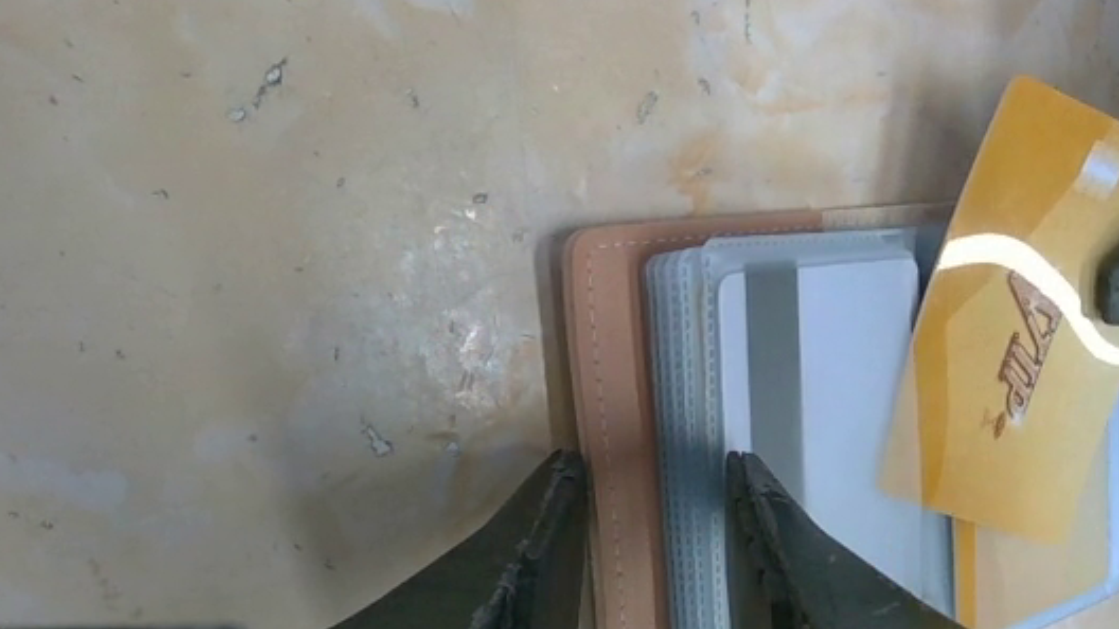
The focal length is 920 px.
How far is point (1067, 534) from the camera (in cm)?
19.9
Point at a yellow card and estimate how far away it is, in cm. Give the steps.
Position in the image: (1022, 363)
Edges: (955, 518), (1110, 119)
Size in the image = √((1110 − 955)² + (518 − 119)²) = 428 px
Actual size ≈ 8.3 cm
Distance = focal length × actual size ÷ size in the image = 920 × 8.3 ÷ 428 = 17.8 cm
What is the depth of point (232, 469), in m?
0.125
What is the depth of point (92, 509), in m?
0.117
